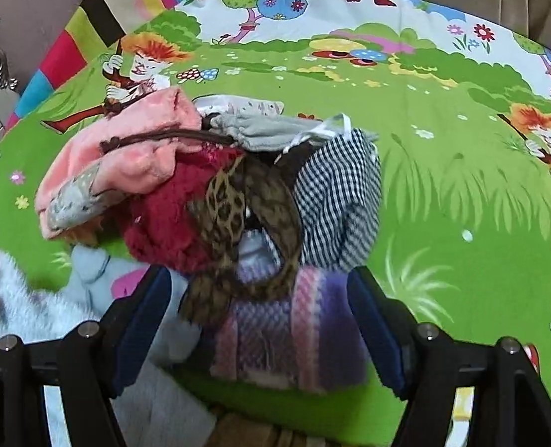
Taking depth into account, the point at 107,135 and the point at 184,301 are 6 inches apart.
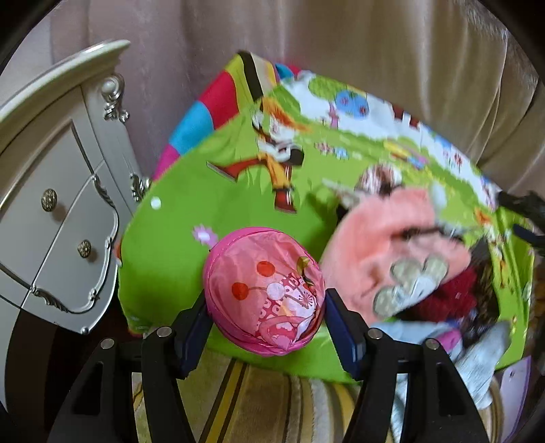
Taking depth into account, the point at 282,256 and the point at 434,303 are 6 inches apart.
